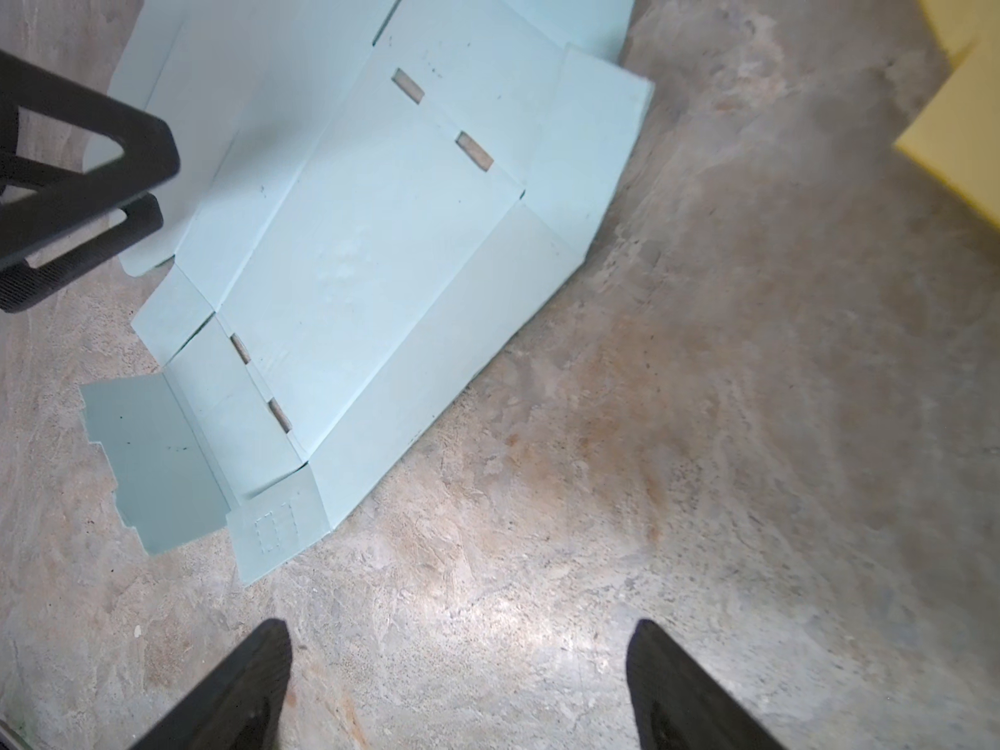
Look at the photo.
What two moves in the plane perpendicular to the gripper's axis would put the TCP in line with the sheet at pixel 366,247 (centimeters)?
Left 3.5 centimeters / up 6.1 centimeters.
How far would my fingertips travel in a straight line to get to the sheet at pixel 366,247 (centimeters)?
Approximately 15.3 centimeters.
